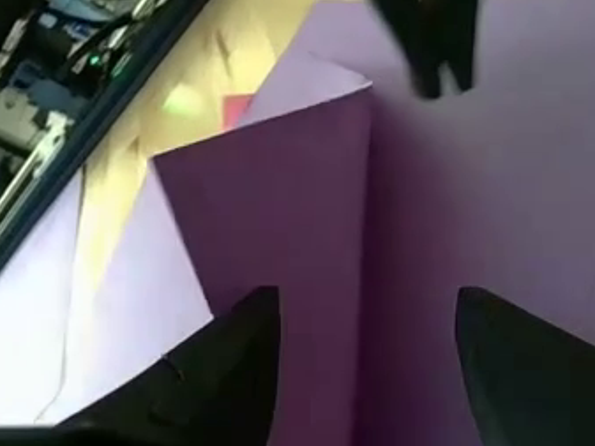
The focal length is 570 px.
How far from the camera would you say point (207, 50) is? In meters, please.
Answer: ~0.383 m
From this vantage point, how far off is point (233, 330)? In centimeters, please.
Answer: ~8.2 cm
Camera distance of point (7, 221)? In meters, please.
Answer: ~0.547 m
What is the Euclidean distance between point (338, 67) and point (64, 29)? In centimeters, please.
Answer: ~31.0 cm
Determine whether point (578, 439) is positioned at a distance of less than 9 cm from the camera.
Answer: yep
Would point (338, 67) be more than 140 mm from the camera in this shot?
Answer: yep
